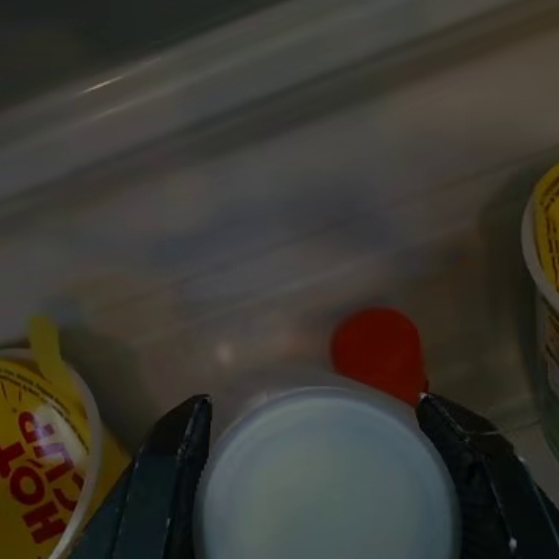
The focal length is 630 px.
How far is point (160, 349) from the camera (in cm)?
21.3
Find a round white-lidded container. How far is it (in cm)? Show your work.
Location: (327, 514)
Opposite edges: (195, 525), (457, 525)
Size in the image = 457 - 195 = 262 px
Physical size ~ 3.4 cm
Distance = focal length * physical size / size in the image = 630 * 3.4 / 262 = 8.2 cm
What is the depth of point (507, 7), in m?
0.14
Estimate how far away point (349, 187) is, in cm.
17.7
